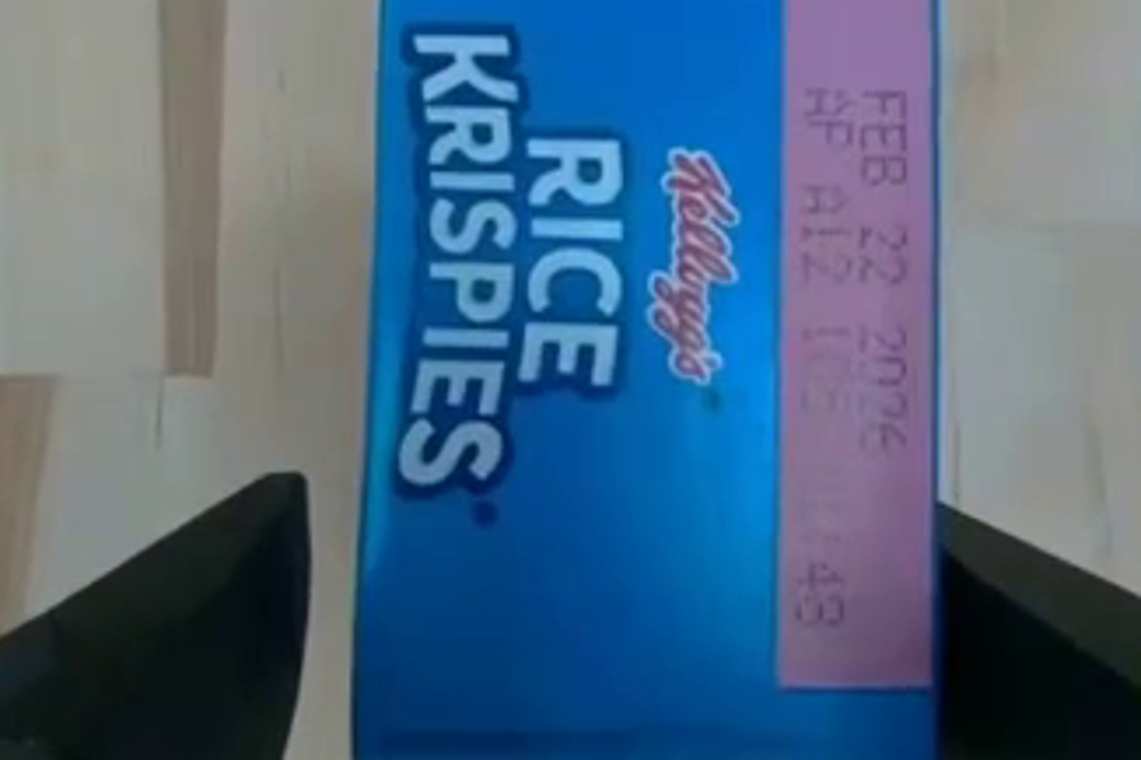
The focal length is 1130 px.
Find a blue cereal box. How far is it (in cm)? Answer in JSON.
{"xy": [649, 534], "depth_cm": 8.1}
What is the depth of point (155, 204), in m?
0.206
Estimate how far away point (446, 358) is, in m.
0.082
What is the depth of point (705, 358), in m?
0.083
